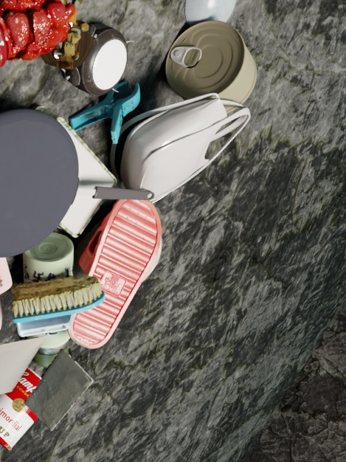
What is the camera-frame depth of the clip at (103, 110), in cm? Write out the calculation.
Opposite edges: (70, 126), (138, 83)
Actual size across the view ≈ 11.5 cm
Apparent size = √((138 − 70)² + (126 − 83)²) = 80 px
Focal length ≈ 680 px
Depth = focal length × actual size ÷ apparent size = 680 × 11.5 ÷ 80 = 97.8 cm
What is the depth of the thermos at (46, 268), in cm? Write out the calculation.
Opposite edges: (48, 235), (47, 366)
Actual size across the view ≈ 20.5 cm
Apparent size = √((48 − 47)² + (366 − 235)²) = 131 px
Depth = focal length × actual size ÷ apparent size = 680 × 20.5 ÷ 131 = 106.4 cm
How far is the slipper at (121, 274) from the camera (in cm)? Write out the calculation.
Opposite edges: (153, 204), (69, 336)
Actual size across the view ≈ 24.2 cm
Apparent size = √((153 − 69)² + (336 − 204)²) = 156 px
Depth = focal length × actual size ÷ apparent size = 680 × 24.2 ÷ 156 = 105.5 cm
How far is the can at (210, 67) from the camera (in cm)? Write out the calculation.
Opposite edges: (164, 65), (256, 65)
Actual size across the view ≈ 14.4 cm
Apparent size = 256 − 164 = 92 px
Depth = focal length × actual size ÷ apparent size = 680 × 14.4 ÷ 92 = 106.4 cm
